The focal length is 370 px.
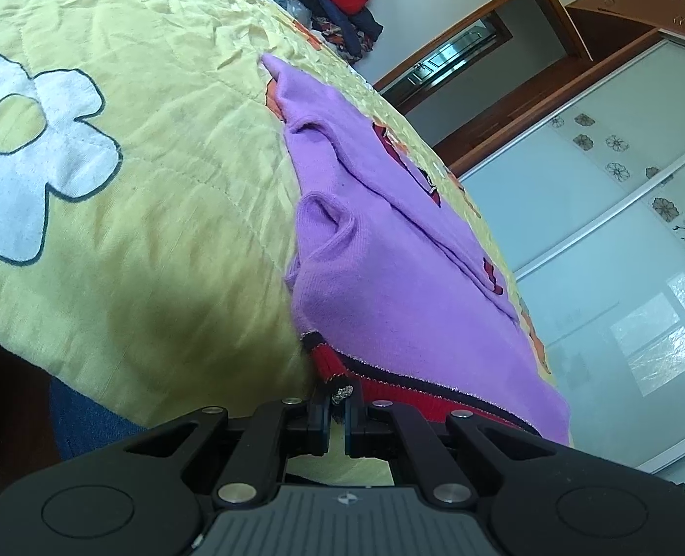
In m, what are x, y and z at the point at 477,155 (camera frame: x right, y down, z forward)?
(0.680, -0.632, 1.707)

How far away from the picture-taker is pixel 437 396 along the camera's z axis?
0.186 metres

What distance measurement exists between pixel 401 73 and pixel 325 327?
2.771 meters

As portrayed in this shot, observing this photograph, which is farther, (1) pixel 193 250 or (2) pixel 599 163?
(2) pixel 599 163

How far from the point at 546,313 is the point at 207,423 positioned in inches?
45.09

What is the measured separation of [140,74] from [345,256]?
6.66 inches

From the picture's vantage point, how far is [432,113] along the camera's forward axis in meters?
3.947

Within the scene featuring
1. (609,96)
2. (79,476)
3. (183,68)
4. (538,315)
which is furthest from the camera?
(609,96)

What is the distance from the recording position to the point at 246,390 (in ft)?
0.504

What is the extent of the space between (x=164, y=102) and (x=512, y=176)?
163.0 centimetres

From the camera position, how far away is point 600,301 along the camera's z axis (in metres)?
0.881

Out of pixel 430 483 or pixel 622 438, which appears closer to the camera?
pixel 430 483

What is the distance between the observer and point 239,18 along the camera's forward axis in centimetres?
36.3

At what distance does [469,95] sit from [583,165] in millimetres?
2987

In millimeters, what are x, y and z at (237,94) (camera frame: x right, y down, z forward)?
(-81, -144, 252)

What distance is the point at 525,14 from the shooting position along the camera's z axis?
7.359ft

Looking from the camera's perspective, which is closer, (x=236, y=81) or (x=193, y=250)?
(x=193, y=250)

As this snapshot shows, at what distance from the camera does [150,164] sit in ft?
0.464

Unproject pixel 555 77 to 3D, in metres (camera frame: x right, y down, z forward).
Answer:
(1.709, -1.669, 2.272)

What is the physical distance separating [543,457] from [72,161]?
0.176m

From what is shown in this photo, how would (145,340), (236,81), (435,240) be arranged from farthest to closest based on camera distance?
(435,240) → (236,81) → (145,340)

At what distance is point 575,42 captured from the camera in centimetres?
209.4

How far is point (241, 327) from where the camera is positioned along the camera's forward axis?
0.146 meters
